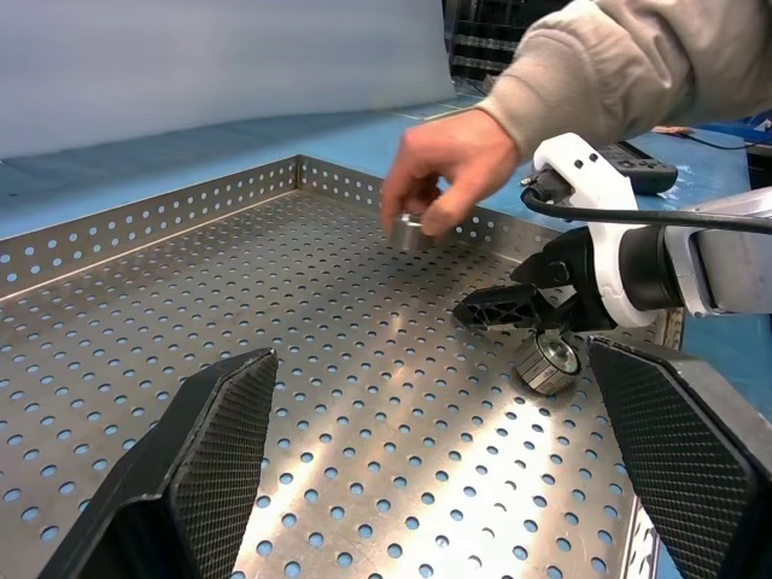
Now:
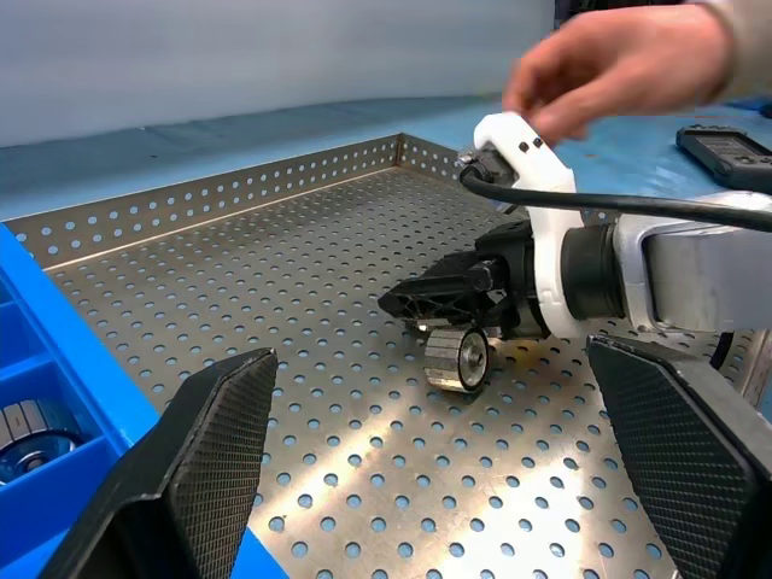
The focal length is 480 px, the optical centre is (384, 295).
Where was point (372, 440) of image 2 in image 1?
[285, 514]
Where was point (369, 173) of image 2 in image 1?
[268, 198]
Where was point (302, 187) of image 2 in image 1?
[193, 220]
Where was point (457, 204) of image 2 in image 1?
[363, 226]
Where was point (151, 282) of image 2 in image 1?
[8, 352]
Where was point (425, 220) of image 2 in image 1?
[330, 246]
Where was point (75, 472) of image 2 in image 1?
out of view
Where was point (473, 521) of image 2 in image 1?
out of view
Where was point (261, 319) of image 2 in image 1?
[149, 381]
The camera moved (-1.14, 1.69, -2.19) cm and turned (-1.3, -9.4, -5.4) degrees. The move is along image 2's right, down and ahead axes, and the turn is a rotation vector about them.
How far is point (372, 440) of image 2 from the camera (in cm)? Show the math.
Same point in image 1: (285, 514)
Lens distortion: small
With the camera's turn undone = (285, 514) rotated by (1.3, 9.4, 5.4) degrees = (347, 490)
Disparity in y = 490 - 440 = 50 px
Pixels from centre = 490 - 295 = 195 px
Depth = (focal length × move down - pixels from centre × move ahead) / disparity = (480 × 1.69 - 195 × (-2.19)) / 50 = (811.2 - (-427.05)) / 50 = 1238.25 / 50 = 24.8 cm
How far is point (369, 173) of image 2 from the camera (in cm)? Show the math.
Same point in image 1: (268, 198)
Lens distortion: small
With the camera's turn undone = (268, 198) rotated by (1.3, 9.4, 5.4) degrees = (358, 182)
Disparity in x = 358 - 369 = -11 px
Pixels from centre = 358 - 384 = -26 px
Depth = (focal length × move right - pixels from centre × move ahead) / disparity = (480 × (-1.14) - (-26) × (-2.19)) / (-11) = (-547.2 - 56.94) / (-11) = -604.14 / (-11) = 54.9 cm
